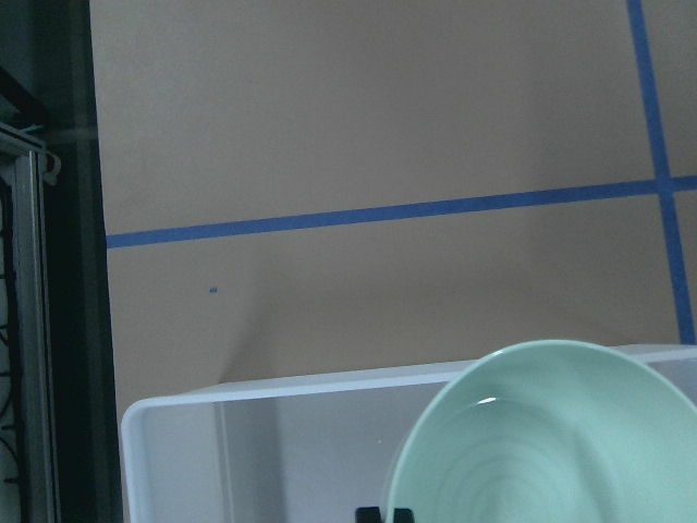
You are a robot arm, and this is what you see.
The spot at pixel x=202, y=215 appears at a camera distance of 15in.
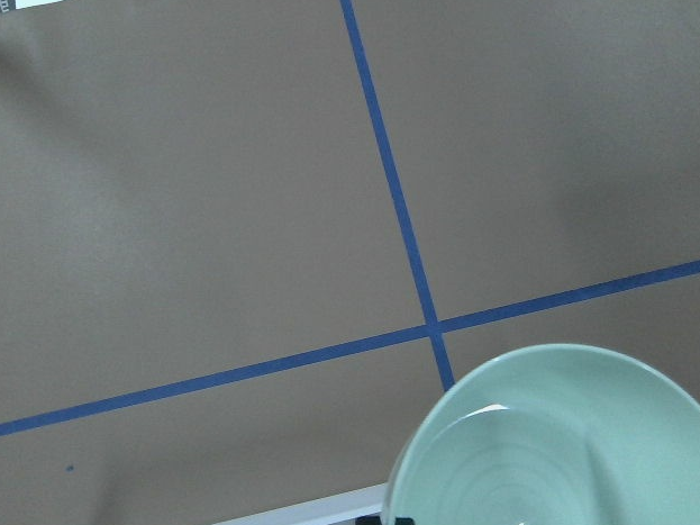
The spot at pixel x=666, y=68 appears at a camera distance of 17in.
